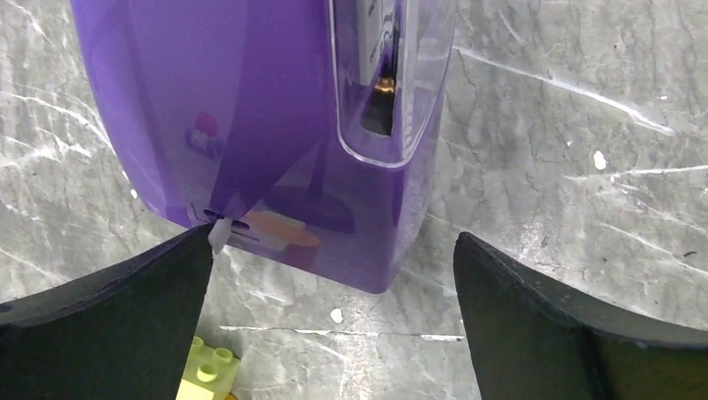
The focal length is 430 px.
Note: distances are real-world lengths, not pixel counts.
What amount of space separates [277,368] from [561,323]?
0.562 feet

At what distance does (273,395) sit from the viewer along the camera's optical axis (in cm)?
21.8

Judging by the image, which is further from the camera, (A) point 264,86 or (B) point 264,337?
(B) point 264,337

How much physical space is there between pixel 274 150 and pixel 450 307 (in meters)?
0.132

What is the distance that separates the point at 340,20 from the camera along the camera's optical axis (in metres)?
0.086

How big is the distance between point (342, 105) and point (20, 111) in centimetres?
21.6

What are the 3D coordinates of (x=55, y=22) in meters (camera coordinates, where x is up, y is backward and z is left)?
(0.093, -0.215, 0.156)

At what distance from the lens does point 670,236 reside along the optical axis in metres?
0.191

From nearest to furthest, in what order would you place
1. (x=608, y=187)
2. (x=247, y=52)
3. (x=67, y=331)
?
(x=67, y=331)
(x=247, y=52)
(x=608, y=187)

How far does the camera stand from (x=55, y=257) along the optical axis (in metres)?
0.226

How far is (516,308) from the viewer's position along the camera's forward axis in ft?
0.314

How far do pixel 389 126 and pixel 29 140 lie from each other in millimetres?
215

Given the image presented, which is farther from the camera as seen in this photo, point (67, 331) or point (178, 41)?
point (178, 41)

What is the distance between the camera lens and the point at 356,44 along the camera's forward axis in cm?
9.3

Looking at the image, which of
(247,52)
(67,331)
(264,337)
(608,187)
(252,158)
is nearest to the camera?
(67,331)

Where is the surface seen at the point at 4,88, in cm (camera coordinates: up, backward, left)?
(5.9, -22.1, 18.7)

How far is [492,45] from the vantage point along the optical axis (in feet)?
0.632

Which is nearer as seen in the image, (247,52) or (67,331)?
(67,331)

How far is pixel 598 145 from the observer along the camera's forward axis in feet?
0.627

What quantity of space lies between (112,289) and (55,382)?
22 millimetres

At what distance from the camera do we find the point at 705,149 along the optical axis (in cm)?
18.6

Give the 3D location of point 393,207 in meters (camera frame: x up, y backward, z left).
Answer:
(-0.002, -0.118, -0.011)
